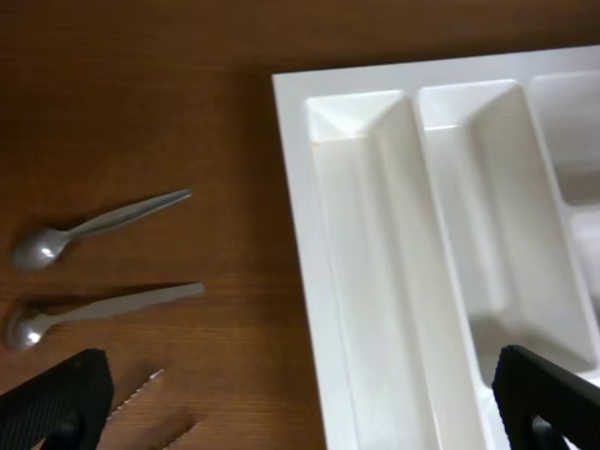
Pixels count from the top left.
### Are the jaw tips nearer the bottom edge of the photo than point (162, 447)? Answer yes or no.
No

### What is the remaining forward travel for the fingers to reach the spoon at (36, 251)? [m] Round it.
~0.17 metres

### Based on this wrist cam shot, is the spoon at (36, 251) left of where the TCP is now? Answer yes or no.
Yes

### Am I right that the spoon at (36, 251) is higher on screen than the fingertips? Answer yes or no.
Yes

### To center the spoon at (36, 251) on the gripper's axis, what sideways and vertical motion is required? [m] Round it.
0.18 metres left, 0.07 metres down

